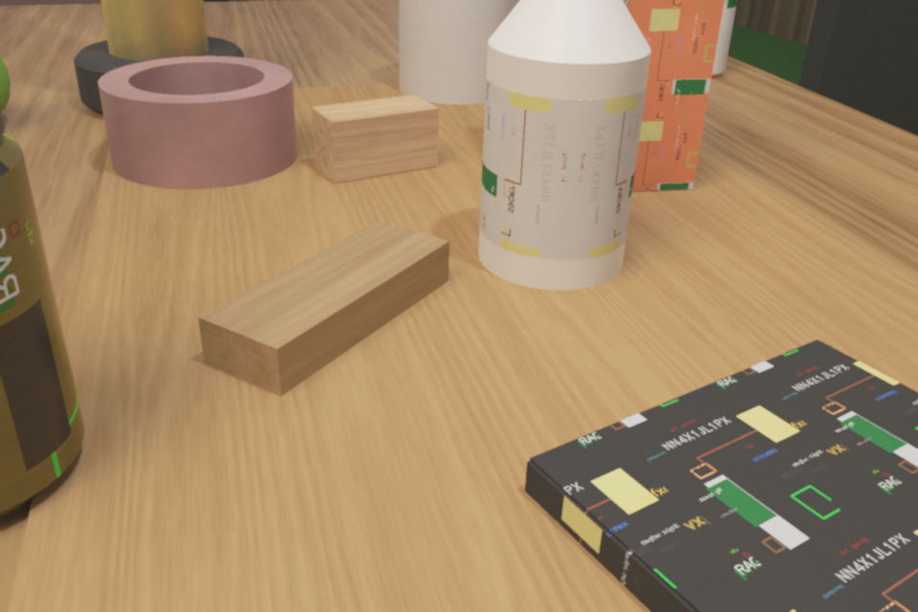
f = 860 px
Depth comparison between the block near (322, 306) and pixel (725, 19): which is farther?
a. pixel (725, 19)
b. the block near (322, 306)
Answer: a
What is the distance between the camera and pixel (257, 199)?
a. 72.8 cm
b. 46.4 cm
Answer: b
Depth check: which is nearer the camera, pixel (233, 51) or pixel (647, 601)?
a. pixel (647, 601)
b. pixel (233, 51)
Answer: a
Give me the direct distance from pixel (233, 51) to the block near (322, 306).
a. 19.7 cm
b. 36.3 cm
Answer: b
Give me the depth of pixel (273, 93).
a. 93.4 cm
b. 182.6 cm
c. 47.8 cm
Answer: c
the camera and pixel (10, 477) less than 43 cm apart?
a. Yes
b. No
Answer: a
